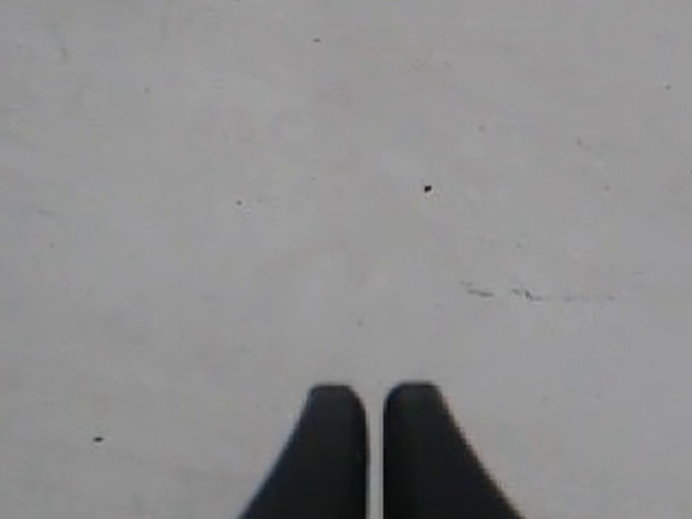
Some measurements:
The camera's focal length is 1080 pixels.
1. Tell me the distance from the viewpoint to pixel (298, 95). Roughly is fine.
35 centimeters.
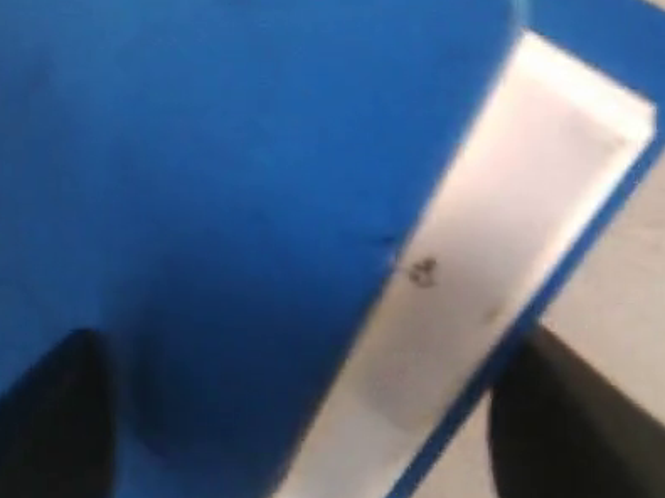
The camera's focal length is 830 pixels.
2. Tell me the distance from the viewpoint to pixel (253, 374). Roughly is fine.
11 centimeters.
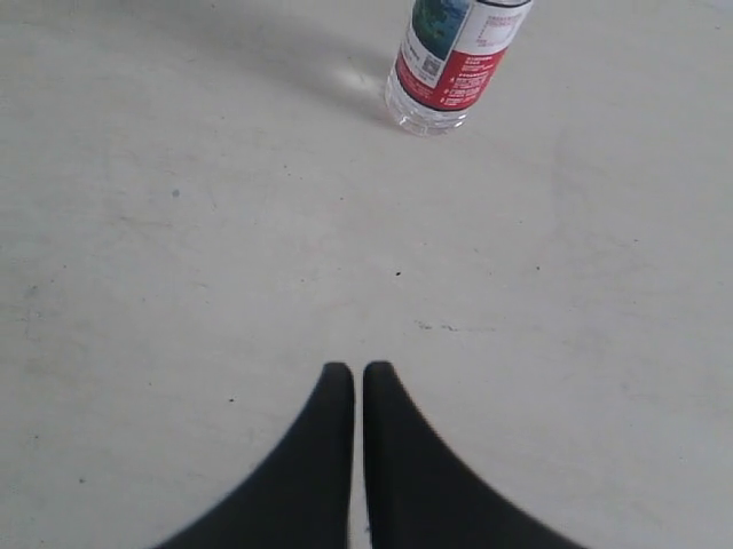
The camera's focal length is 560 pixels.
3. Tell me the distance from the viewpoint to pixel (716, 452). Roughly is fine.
36 centimeters.
